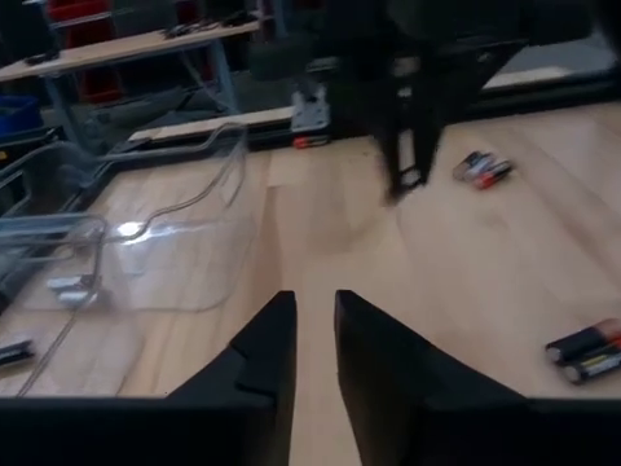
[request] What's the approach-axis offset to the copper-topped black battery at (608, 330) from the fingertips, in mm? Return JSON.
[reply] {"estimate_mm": 124}
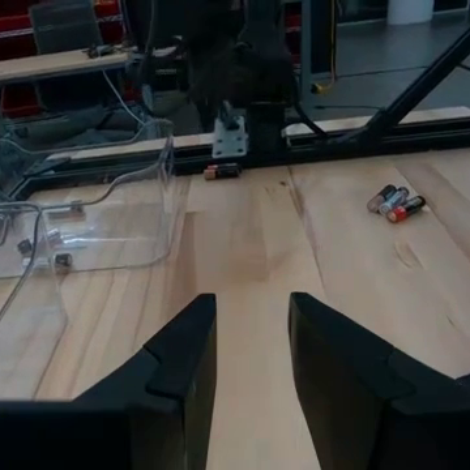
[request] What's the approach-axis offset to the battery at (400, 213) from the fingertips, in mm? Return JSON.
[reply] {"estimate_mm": 327}
